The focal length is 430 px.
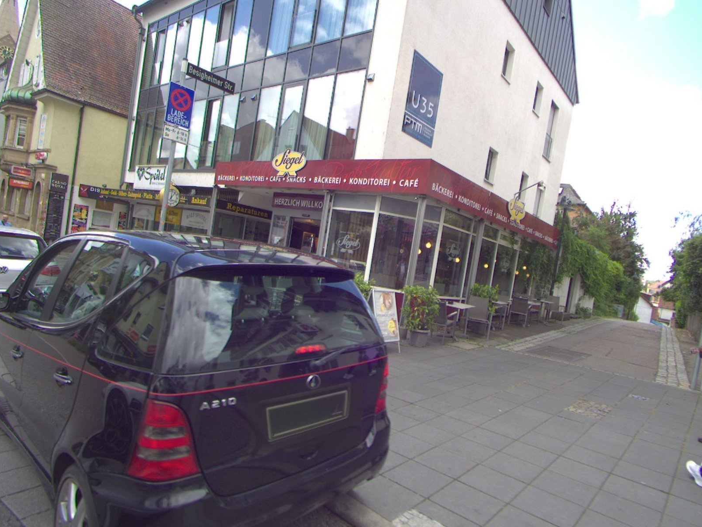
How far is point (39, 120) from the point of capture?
2221 cm

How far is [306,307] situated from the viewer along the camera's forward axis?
2.58 meters

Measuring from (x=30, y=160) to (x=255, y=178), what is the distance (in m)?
17.1

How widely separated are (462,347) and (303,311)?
7.07 m

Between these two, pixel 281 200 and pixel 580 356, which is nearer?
pixel 580 356

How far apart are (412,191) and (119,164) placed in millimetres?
19486

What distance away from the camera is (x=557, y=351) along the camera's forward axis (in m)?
9.89

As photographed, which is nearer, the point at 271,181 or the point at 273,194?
the point at 271,181

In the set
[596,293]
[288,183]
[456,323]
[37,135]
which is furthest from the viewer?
[37,135]

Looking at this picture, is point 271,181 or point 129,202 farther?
point 129,202

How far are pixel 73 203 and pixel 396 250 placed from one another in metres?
17.4

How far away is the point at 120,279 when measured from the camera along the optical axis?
223 centimetres

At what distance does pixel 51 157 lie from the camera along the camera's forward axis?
68.0 ft

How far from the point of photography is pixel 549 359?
8.68 m

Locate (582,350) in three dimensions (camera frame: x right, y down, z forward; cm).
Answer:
(566, 204, 1038)

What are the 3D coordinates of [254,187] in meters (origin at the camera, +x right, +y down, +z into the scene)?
(-2.87, -2.17, 13.08)

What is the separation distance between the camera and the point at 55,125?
2069cm

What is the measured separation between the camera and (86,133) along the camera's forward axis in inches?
853

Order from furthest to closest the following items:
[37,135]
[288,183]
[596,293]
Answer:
[37,135]
[596,293]
[288,183]

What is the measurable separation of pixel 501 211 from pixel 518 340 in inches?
132

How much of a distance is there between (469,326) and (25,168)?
2360cm

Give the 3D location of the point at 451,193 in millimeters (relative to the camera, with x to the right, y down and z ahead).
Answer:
(2221, -1479, 9542)

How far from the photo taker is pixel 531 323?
14.6m
